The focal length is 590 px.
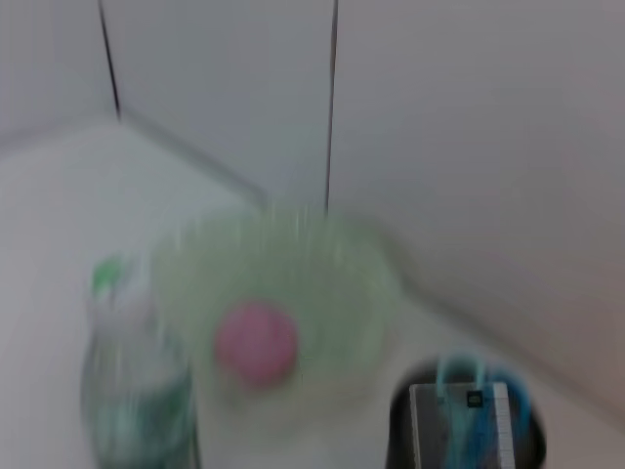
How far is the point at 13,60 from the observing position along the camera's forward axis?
715mm

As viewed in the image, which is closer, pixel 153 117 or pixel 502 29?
pixel 502 29

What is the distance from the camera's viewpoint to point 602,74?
38.2 centimetres

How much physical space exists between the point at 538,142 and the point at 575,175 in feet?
0.114

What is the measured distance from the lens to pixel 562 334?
1.530 feet

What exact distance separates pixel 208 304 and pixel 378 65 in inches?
10.25

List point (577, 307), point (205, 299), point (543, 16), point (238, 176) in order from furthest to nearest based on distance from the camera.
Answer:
point (238, 176), point (205, 299), point (577, 307), point (543, 16)

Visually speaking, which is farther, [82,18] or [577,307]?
[82,18]

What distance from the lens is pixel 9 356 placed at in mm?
540

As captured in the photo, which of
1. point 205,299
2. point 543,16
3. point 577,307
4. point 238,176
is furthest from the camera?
point 238,176

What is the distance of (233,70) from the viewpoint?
0.623 m

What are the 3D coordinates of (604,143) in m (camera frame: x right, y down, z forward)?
(0.189, -0.062, 0.397)

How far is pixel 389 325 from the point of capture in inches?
22.79

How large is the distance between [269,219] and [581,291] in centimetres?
35.0

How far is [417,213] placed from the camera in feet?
1.730

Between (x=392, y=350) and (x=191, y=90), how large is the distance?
1.222 feet

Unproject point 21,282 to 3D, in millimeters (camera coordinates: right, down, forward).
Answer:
(-314, 50, 632)

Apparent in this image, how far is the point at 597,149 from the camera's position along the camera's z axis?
401 mm

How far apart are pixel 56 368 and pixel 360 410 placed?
271 millimetres

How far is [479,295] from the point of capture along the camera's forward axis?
0.511m

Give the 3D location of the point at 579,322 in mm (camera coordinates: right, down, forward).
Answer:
(197, 66, 452)

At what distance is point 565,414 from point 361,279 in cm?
20.4

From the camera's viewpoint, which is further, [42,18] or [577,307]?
[42,18]
